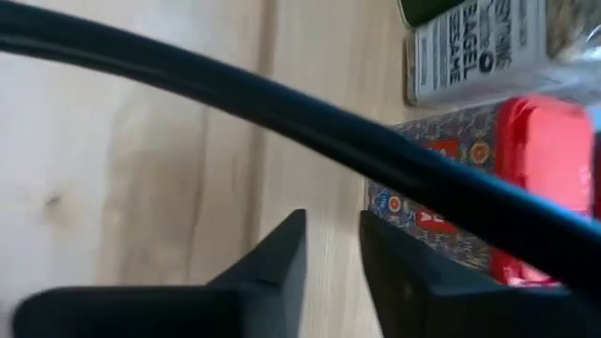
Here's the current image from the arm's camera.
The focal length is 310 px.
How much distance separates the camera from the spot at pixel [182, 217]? 7 in
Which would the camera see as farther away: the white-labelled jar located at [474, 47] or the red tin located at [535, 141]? The white-labelled jar
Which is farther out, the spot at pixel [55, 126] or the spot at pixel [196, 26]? The spot at pixel [196, 26]
